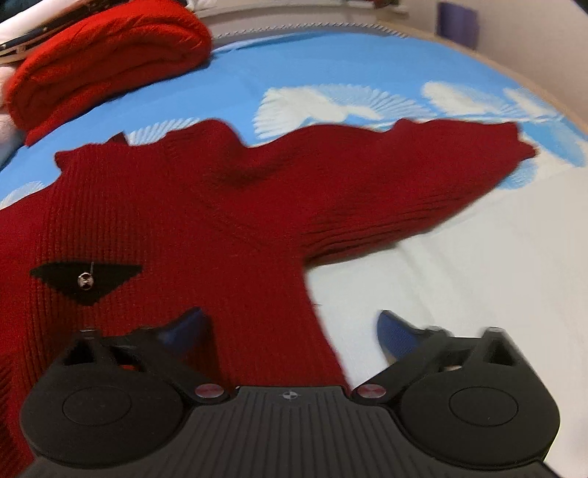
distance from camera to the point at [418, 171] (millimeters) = 210
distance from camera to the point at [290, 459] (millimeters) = 38
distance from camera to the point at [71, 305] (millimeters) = 136
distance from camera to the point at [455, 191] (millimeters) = 202
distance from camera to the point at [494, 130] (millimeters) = 271
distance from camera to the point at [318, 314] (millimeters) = 159
